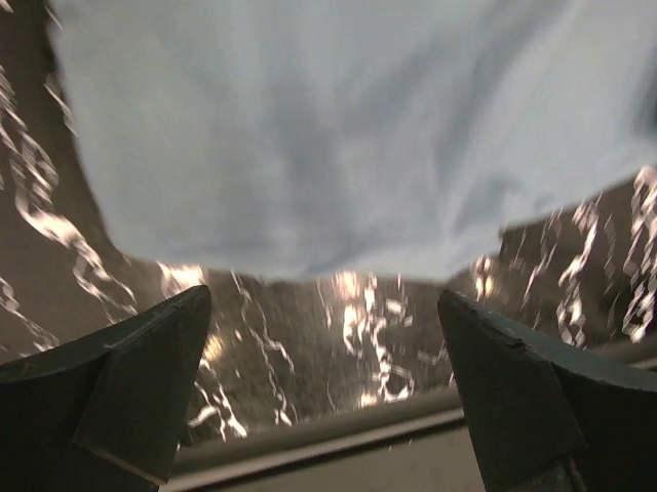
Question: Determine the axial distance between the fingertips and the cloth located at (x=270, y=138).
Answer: Roughly 123 mm.

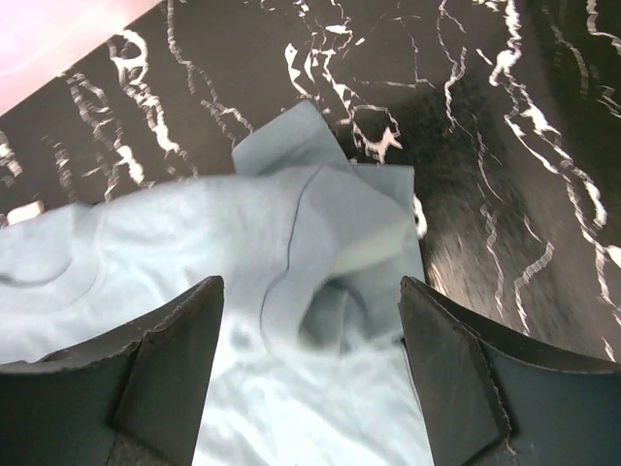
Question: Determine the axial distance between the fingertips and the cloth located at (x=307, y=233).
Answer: Roughly 66 mm.

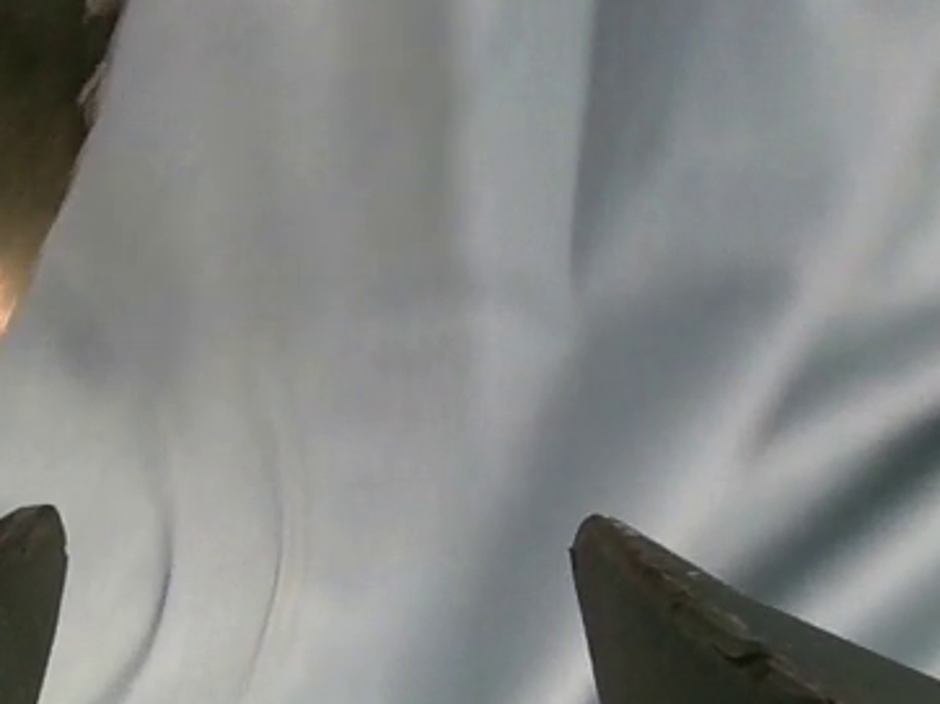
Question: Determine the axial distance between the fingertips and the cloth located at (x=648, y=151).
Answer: Roughly 82 mm.

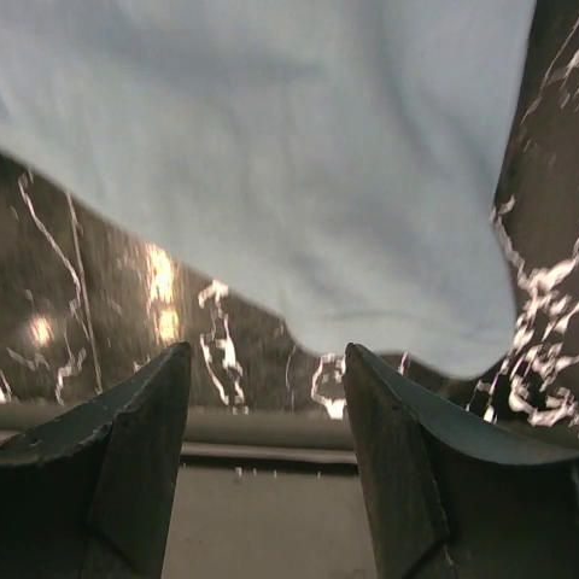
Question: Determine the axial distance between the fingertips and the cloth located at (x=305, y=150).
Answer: Roughly 96 mm.

